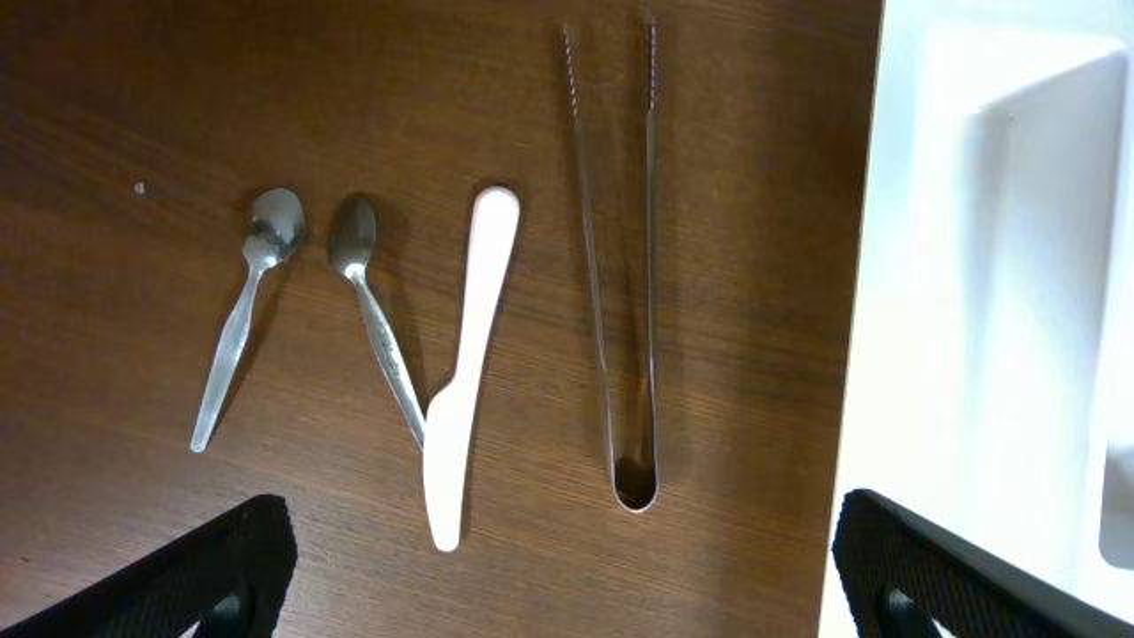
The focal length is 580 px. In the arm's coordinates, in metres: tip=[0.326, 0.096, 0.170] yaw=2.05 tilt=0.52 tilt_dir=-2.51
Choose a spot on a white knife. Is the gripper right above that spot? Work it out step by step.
White knife: at (450, 410)
Spot straight below the gripper: (598, 414)
Offset right in the picture ≈ -0.071 m
Offset up in the picture ≈ 0.001 m
Picture right, in the arm's axes = (cos(yaw), sin(yaw)) = (cos(2.05), sin(2.05)) = (-0.461, 0.887)
Picture up, in the arm's axes = (-sin(yaw), cos(yaw)) = (-0.887, -0.461)
Move = offset right · picture right + offset up · picture up = -0.071 · (-0.461, 0.887) + 0.001 · (-0.887, -0.461) = (0.032, -0.063) m
Goal = tip + move = (0.326, 0.096) + (0.032, -0.063) = (0.358, 0.033) m
Distance to move = √(0.032² + (-0.063)²) = 0.071 m
Lined up (within 0.02 m)? 0.071 ≥ 0.02, so no
